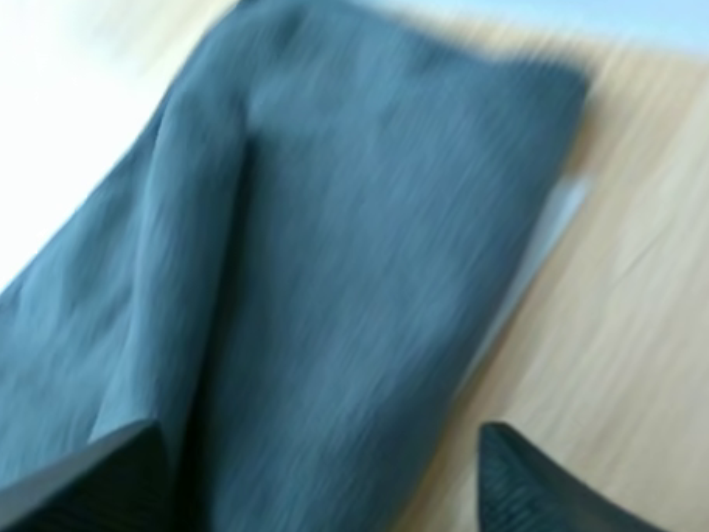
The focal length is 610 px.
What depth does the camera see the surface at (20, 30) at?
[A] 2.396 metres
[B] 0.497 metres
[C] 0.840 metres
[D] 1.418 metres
B
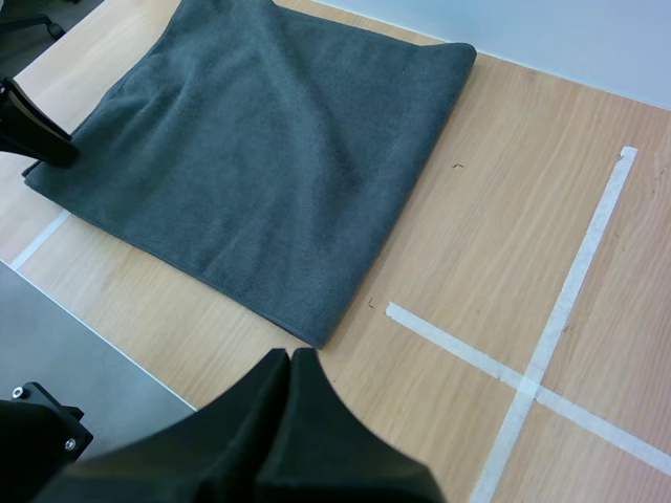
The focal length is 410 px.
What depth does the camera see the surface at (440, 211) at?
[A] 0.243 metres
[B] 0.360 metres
B
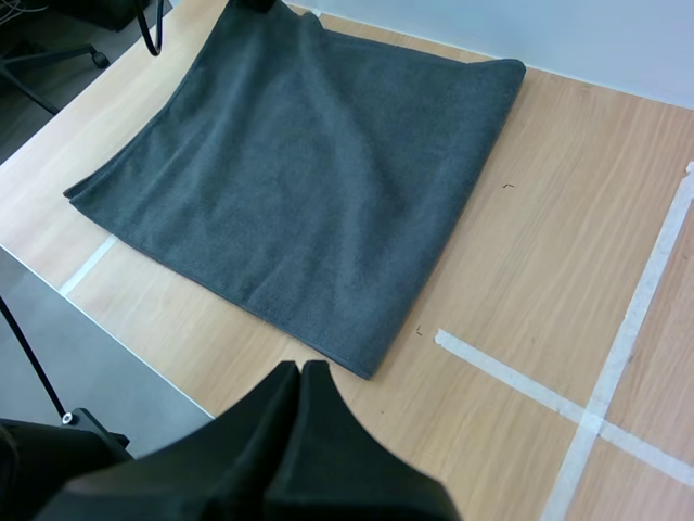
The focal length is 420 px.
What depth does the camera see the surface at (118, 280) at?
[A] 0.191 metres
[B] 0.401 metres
B
